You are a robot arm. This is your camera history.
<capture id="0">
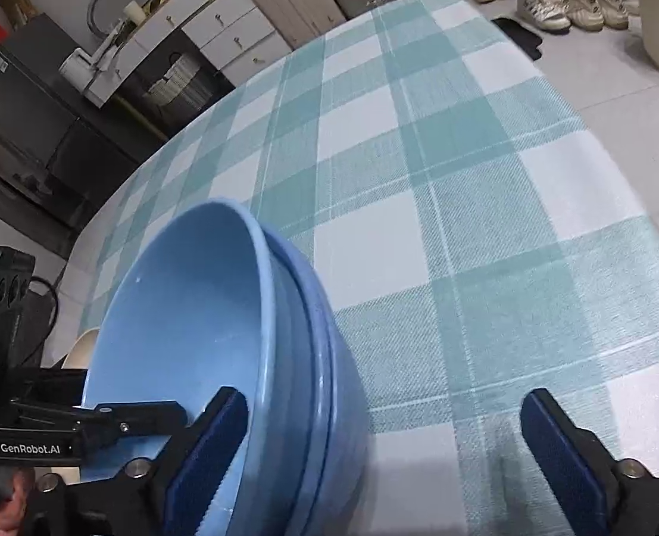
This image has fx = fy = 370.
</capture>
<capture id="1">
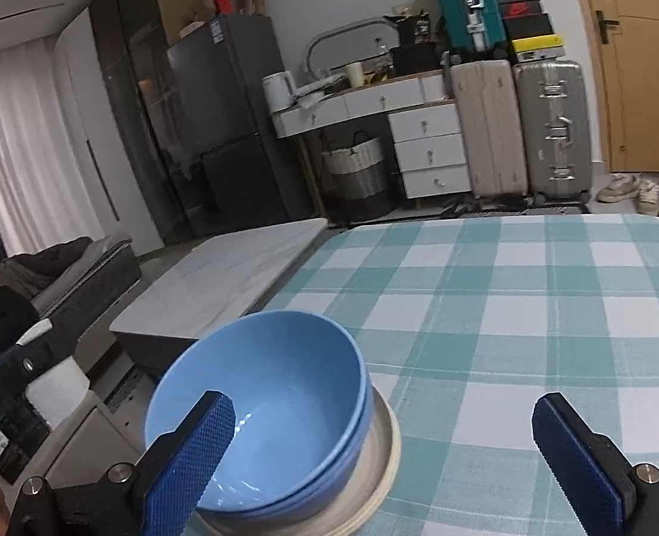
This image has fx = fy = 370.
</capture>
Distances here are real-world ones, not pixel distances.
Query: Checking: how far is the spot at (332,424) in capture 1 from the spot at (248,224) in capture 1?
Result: about 220.3 cm
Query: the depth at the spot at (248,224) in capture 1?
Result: about 237.2 cm
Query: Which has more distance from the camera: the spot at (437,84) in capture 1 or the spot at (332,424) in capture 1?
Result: the spot at (437,84) in capture 1
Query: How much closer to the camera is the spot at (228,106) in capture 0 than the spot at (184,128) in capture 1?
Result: 168.9 cm
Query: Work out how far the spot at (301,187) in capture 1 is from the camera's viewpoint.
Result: about 227.5 cm
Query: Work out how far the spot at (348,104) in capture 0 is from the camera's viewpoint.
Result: about 33.1 cm
